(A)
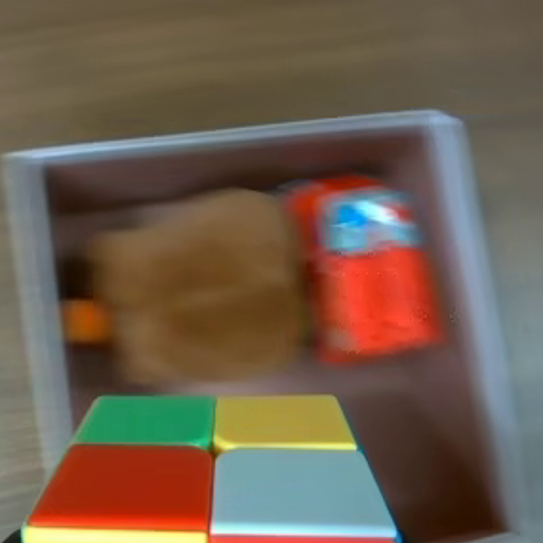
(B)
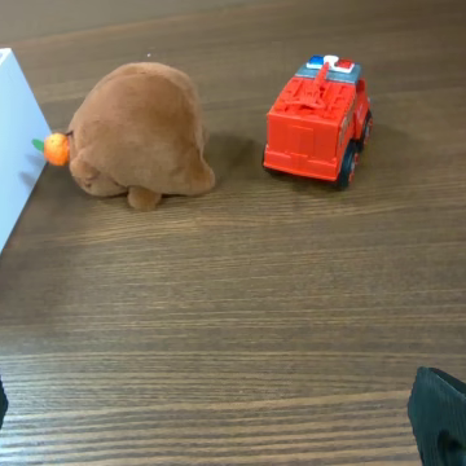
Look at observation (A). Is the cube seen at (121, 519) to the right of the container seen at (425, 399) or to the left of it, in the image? left
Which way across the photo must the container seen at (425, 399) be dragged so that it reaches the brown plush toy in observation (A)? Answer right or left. left
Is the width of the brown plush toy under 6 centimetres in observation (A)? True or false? false
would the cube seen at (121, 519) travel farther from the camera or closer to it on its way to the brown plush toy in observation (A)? farther
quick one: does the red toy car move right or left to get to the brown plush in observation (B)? left
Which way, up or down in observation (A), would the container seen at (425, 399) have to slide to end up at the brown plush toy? up
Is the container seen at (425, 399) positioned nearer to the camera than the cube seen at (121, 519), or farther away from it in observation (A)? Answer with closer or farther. farther
